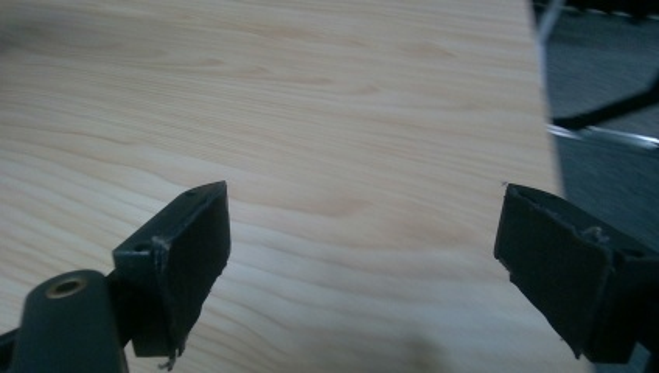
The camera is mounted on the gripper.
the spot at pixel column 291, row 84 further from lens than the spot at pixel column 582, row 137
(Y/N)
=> N
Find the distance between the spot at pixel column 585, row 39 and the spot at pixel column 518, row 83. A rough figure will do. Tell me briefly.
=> About 180cm.
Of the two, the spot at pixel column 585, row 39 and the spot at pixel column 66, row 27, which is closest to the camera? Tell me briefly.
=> The spot at pixel column 66, row 27, I think.
